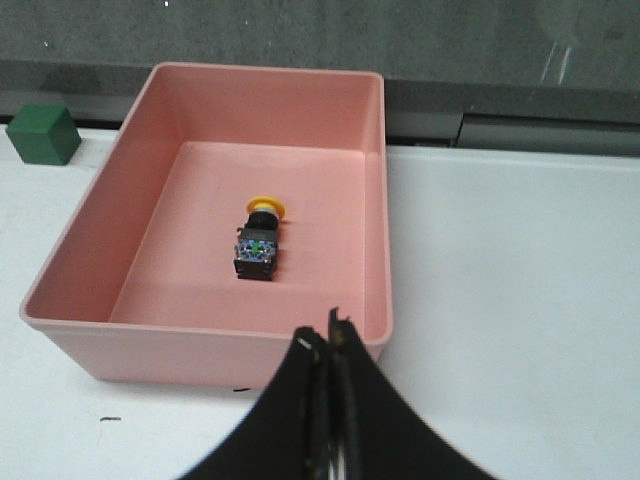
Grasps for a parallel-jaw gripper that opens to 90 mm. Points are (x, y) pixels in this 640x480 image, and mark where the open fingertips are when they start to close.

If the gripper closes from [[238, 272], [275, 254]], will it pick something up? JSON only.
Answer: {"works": false, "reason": "too_narrow"}

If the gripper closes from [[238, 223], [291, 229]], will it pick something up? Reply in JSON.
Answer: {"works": true}

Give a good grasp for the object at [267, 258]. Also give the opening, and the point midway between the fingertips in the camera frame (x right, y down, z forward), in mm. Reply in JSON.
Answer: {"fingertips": [[228, 243], [290, 248]], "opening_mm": 60, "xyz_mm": [-55, 17, 470]}

